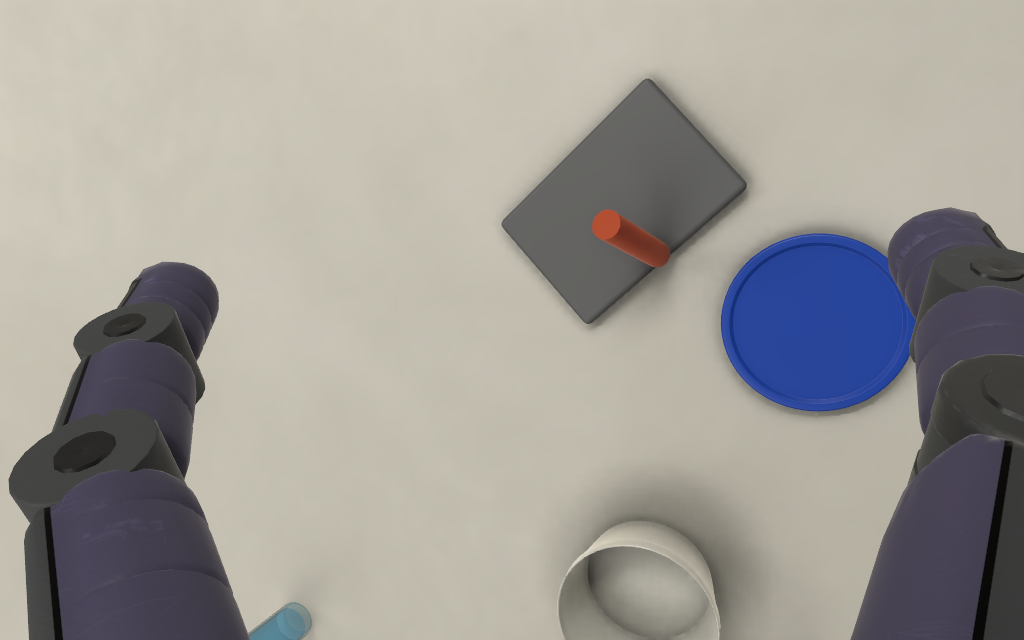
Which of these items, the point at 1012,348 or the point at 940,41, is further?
the point at 940,41

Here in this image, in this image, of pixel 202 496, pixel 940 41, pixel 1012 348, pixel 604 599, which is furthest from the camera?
pixel 202 496

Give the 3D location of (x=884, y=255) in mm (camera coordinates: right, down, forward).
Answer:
(211, -36, 386)

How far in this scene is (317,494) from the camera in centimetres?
54.4

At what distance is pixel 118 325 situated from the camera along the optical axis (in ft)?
0.378

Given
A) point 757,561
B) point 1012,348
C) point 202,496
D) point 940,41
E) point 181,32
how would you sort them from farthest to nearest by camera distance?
point 202,496
point 181,32
point 757,561
point 940,41
point 1012,348

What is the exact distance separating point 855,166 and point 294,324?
0.399 metres

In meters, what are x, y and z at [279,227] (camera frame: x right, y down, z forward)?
(-0.177, -0.070, 0.520)

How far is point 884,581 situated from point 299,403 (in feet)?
1.686

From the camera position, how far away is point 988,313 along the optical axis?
9.6 cm

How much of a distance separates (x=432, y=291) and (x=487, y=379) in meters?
0.074

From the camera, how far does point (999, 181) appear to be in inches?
14.30

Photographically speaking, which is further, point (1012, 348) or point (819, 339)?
point (819, 339)

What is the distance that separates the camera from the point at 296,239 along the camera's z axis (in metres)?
0.516

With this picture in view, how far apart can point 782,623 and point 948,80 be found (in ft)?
1.097

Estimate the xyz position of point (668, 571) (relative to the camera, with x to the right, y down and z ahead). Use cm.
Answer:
(10.4, 16.7, 45.3)

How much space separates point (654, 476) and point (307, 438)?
271mm

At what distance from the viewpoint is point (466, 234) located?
470 mm

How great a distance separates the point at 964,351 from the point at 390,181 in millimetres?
431

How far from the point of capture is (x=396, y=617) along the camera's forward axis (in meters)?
0.535

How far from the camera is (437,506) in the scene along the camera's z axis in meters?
0.508

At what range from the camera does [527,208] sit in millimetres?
442

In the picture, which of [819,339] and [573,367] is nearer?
[819,339]
